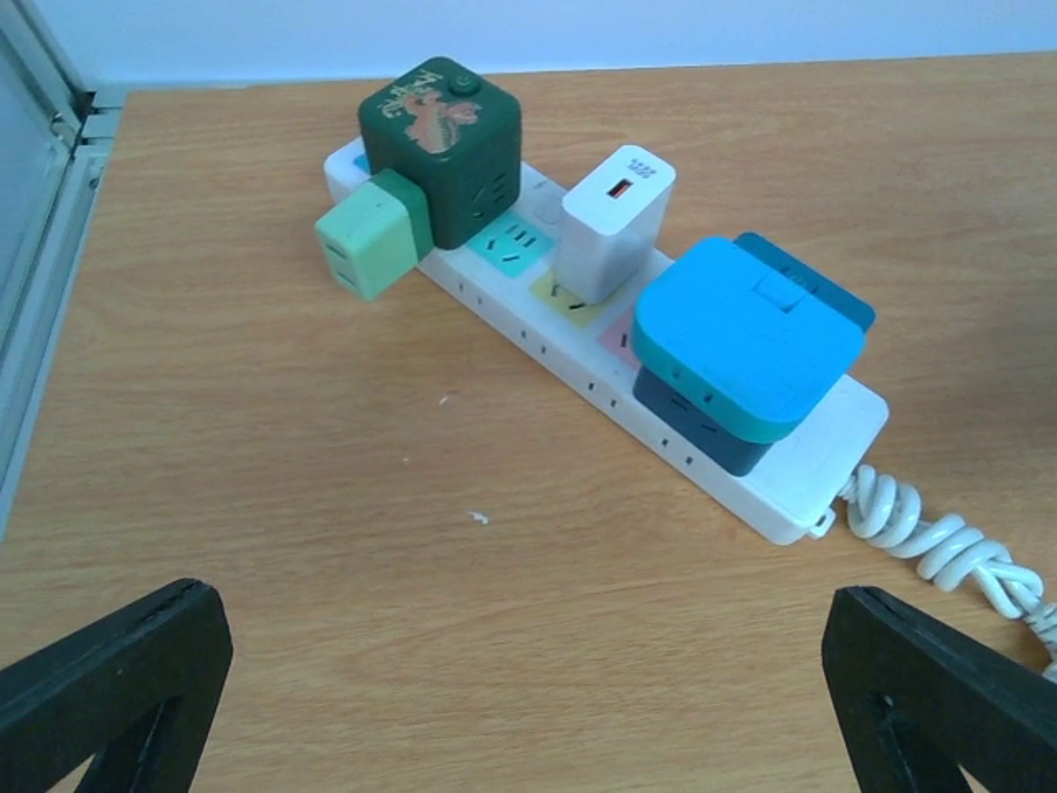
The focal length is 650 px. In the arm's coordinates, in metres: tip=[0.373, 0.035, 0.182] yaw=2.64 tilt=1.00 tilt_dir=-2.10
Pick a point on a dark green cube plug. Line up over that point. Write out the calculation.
Dark green cube plug: at (441, 124)
Where the gripper would land: (505, 720)
Offset right in the image ≈ -0.036 m
Offset up in the image ≈ 0.219 m
Image right, in the arm's axes = (cos(yaw), sin(yaw)) = (cos(2.64), sin(2.64)) = (-0.877, 0.481)
Image up, in the arm's axes = (-sin(yaw), cos(yaw)) = (-0.481, -0.877)
Move = offset right * image right + offset up * image up = -0.036 * (-0.877, 0.481) + 0.219 * (-0.481, -0.877) = (-0.074, -0.209) m
Target = tip + move = (0.373, 0.035) + (-0.074, -0.209) = (0.299, -0.174) m
Distance to move = sqrt((-0.074)^2 + (-0.209)^2) = 0.222 m
Already lined up (within 0.02 m)? 0.222 >= 0.02, so no
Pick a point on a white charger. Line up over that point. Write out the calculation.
White charger: at (615, 210)
Where the gripper would land: (505, 720)
Offset right in the image ≈ 0.038 m
Offset up in the image ≈ 0.180 m
Image right, in the arm's axes = (cos(yaw), sin(yaw)) = (cos(2.64), sin(2.64)) = (-0.877, 0.481)
Image up, in the arm's axes = (-sin(yaw), cos(yaw)) = (-0.481, -0.877)
Move = offset right * image right + offset up * image up = 0.038 * (-0.877, 0.481) + 0.180 * (-0.481, -0.877) = (-0.120, -0.140) m
Target = tip + move = (0.373, 0.035) + (-0.120, -0.140) = (0.253, -0.105) m
Distance to move = sqrt((-0.120)^2 + (-0.140)^2) = 0.184 m
Already lined up (within 0.02 m)? 0.184 >= 0.02, so no
